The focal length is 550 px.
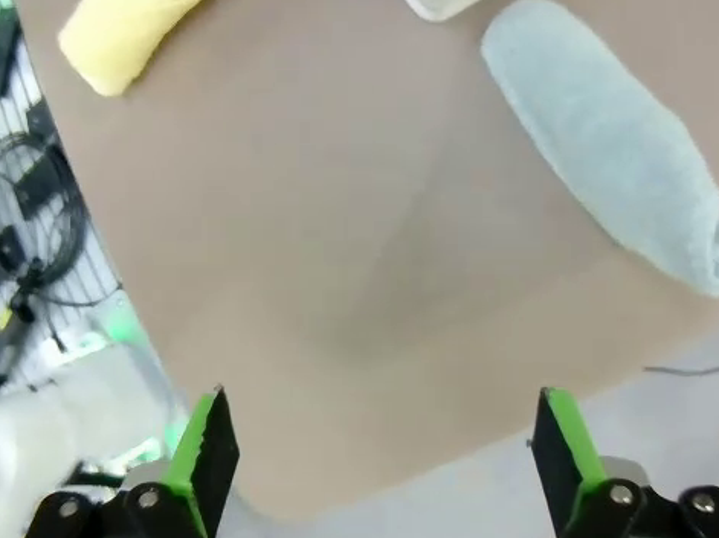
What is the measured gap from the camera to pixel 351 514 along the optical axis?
4.780 feet

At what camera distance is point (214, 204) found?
0.454 m

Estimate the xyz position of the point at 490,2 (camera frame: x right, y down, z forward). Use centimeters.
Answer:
(9.7, -19.9, 37.2)

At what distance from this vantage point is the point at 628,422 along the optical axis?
1211 mm

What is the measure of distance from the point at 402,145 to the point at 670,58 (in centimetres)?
21.5

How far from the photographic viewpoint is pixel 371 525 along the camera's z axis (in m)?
1.443

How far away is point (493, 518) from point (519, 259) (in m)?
1.187

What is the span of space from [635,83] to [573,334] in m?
0.195

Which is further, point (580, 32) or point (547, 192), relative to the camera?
point (547, 192)

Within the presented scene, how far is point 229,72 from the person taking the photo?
1.433 ft

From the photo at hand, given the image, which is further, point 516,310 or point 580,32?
point 516,310

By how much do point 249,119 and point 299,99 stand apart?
0.153ft

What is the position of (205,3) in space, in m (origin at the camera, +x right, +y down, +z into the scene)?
(-0.137, -0.232, 0.436)

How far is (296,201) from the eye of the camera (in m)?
0.433

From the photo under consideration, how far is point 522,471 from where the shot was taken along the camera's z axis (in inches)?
51.36

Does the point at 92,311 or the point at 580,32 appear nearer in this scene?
the point at 580,32

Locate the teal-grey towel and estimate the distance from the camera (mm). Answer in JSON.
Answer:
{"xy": [608, 145], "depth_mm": 248}

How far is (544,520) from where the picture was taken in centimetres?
130.1
